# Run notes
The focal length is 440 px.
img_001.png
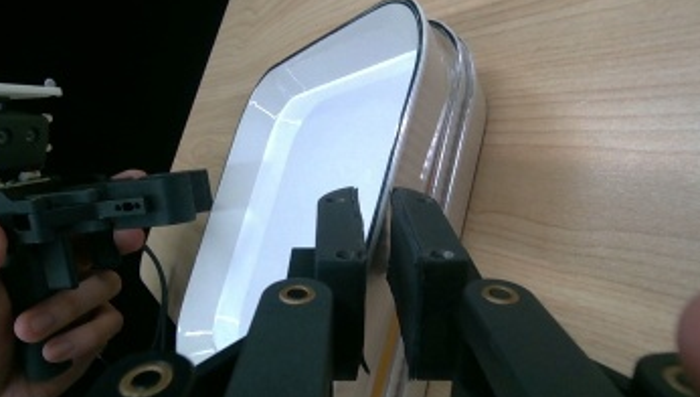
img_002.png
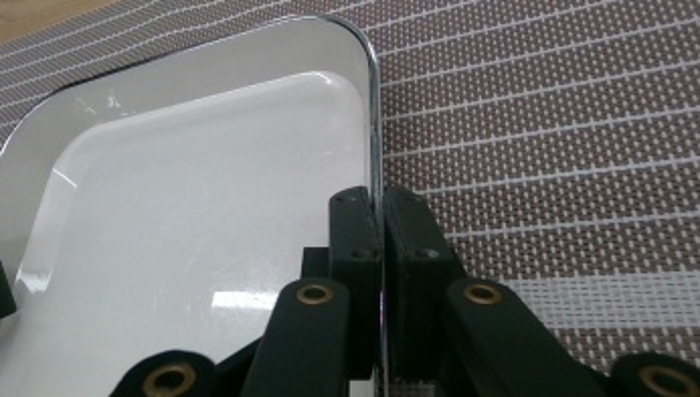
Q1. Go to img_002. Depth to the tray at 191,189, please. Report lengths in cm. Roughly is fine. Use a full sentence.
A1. Measured from the camera, the tray at 191,189 is 14 cm away.

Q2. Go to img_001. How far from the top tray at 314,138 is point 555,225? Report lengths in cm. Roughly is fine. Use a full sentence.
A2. A straight line from point 555,225 to the top tray at 314,138 would be 12 cm long.

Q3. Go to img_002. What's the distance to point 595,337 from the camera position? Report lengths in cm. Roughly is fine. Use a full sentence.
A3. Point 595,337 has a depth from the camera of 9 cm.

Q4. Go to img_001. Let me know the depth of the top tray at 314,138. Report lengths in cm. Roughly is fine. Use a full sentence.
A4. The top tray at 314,138 has a depth from the camera of 21 cm.

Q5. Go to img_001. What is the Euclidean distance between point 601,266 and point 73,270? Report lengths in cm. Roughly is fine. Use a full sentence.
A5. A straight line from point 601,266 to point 73,270 would be 23 cm long.

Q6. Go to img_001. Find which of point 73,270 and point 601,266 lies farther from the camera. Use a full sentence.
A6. Depth comparison of point 73,270 and point 601,266: the farther is point 73,270.

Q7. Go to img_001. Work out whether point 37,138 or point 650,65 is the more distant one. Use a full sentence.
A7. When point 37,138 and point 650,65 are compared by camera distance, the farther is point 37,138.

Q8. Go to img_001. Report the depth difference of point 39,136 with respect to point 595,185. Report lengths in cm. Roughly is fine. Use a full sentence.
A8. With point 595,185 set to zero depth, point 39,136 sits at 14 cm.

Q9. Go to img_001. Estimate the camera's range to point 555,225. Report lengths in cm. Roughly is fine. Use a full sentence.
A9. The depth of point 555,225 is 12 cm.

